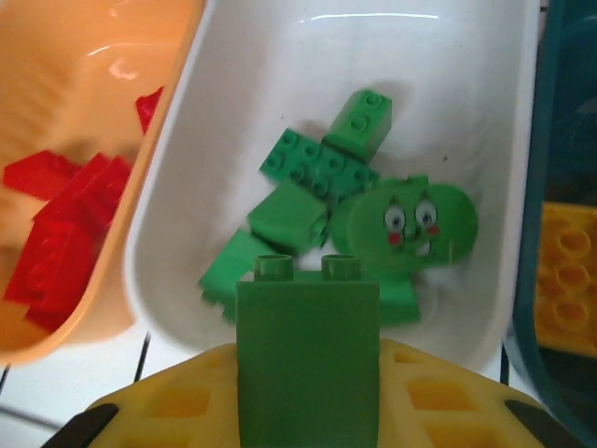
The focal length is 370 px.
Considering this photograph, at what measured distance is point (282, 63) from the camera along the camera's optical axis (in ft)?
0.835

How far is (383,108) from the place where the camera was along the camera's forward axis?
0.198 meters

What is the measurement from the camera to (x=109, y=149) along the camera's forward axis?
0.273m

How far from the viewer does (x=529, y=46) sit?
0.152 m

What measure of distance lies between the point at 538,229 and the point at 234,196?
16.4 cm

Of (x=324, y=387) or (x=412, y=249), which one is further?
(x=412, y=249)

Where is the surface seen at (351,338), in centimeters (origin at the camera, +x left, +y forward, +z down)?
(-1.1, 7.8, 2.3)

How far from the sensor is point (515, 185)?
138 mm

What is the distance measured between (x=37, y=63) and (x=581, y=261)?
1.198ft

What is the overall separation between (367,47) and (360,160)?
9.0 cm

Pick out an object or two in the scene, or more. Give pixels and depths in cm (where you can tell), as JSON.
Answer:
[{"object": "orange bin", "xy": [154, 121], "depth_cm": 18.7}, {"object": "teal bin", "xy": [559, 112]}, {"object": "yellow brick", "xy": [569, 279], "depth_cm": 16.2}, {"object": "white bin", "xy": [421, 75], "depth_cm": 22.9}]

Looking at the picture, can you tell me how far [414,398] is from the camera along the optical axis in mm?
70

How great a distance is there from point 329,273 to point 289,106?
0.187 metres

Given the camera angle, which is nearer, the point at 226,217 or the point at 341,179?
the point at 341,179

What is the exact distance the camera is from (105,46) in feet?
0.962

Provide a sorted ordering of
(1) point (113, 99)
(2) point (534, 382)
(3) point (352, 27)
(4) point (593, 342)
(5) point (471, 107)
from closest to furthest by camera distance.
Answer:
(2) point (534, 382) < (4) point (593, 342) < (5) point (471, 107) < (3) point (352, 27) < (1) point (113, 99)

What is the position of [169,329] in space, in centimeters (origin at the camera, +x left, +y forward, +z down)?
(5.6, 16.0, 4.4)

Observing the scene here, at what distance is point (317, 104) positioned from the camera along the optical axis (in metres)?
0.242
